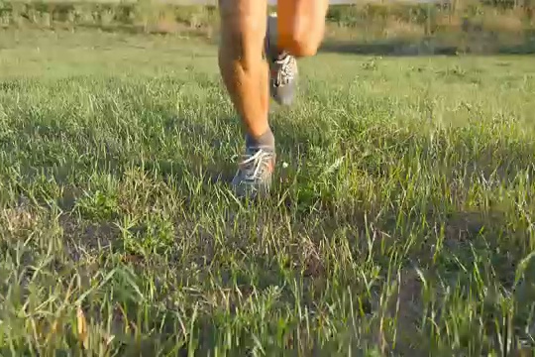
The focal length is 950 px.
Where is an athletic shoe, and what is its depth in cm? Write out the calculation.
Pixel: (280, 68)
Edges: (269, 15), (288, 104)
Size in the image = sqrt((288 - 269)^2 + (104 - 15)^2) = 91 px
Actual size ≈ 27.0 cm
Depth = focal length * actual size / size in the image = 950 * 27.0 / 91 = 281.9 cm
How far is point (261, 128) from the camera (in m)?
2.425
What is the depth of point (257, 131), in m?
2.413
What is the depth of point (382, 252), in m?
1.849
